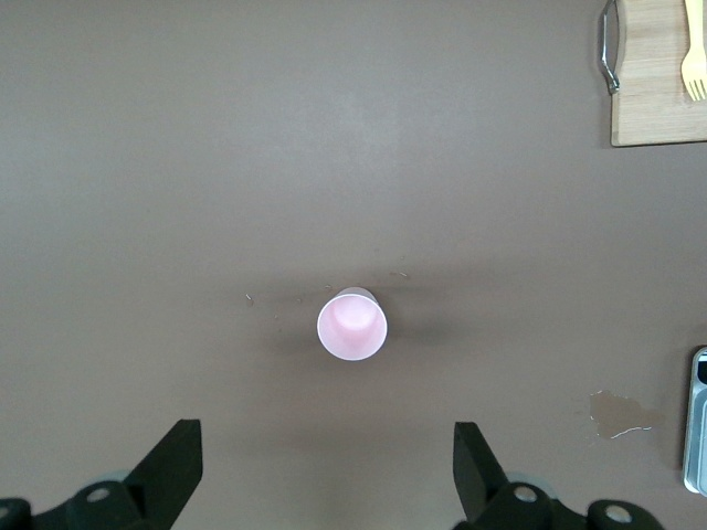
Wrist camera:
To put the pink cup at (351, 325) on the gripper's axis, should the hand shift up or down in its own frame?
down
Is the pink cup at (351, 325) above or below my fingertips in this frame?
above
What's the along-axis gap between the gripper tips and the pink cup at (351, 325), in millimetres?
387
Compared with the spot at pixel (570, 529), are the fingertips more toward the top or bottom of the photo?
top
